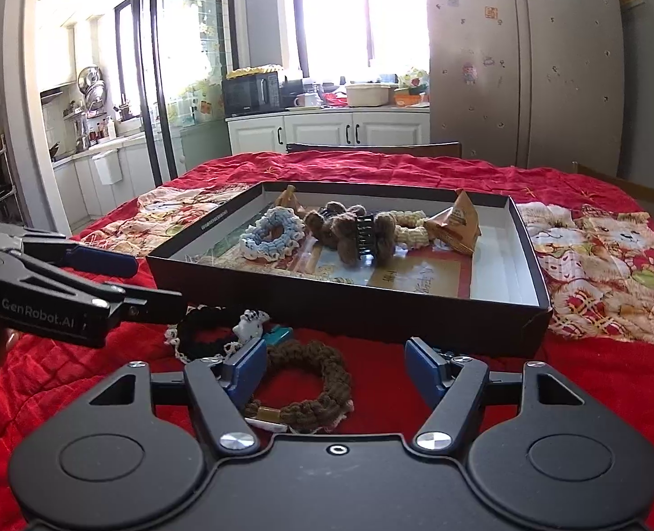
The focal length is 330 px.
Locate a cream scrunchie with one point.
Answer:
(411, 229)

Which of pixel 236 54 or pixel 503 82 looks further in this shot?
pixel 236 54

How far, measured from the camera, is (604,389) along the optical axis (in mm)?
146

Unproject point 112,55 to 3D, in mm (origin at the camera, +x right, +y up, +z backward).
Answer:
(-2473, 2375, -2678)

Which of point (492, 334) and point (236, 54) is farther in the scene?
point (236, 54)

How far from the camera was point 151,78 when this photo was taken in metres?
1.517

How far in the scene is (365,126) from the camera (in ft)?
5.795

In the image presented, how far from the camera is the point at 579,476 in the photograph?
0.036m

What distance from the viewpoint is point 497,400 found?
8.0 centimetres

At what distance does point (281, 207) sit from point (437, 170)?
0.345 metres

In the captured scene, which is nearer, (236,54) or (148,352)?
(148,352)

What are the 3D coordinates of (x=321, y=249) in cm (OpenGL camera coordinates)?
(-0.5, 1.6, -32.8)

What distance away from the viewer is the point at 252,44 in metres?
2.089

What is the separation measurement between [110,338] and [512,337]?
0.298 meters

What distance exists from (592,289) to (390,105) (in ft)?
5.998

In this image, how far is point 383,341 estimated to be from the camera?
215 millimetres

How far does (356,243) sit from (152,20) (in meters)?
2.004

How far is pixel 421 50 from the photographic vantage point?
5.840 ft

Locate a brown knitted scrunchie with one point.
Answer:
[308,384]
